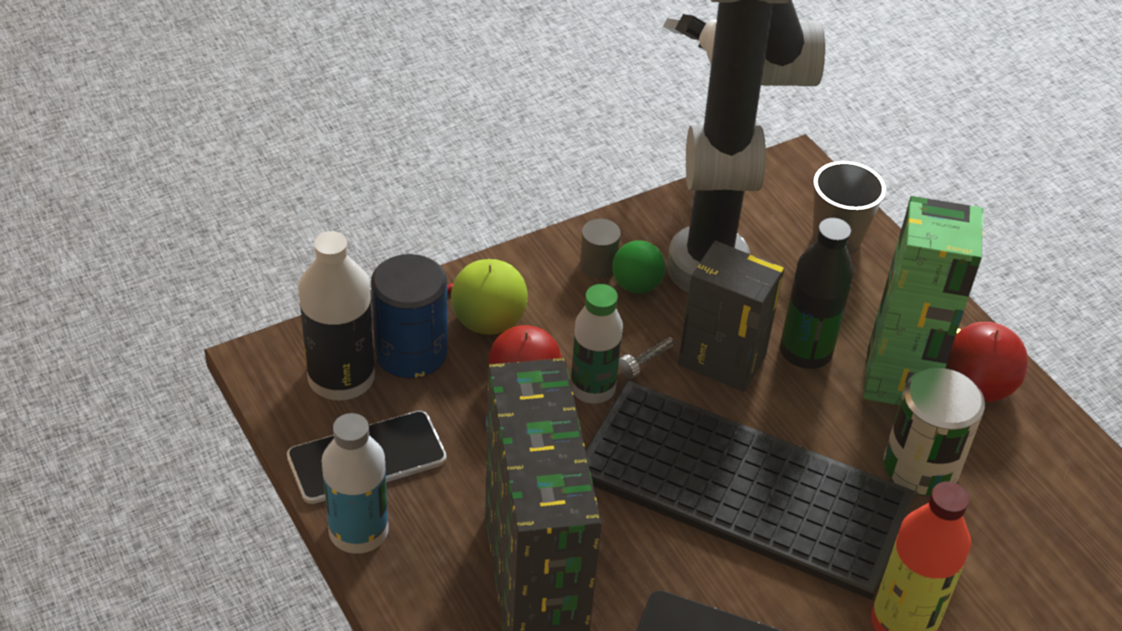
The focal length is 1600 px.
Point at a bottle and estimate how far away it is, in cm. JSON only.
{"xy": [355, 487], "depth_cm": 138.3}
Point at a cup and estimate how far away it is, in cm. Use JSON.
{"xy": [847, 198], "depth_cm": 176.3}
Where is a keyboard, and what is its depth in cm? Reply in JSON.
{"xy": [748, 488], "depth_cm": 150.7}
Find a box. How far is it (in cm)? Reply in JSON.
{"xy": [539, 499], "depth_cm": 123.9}
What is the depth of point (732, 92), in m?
1.529
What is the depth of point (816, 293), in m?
1.559
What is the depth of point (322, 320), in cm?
149.6
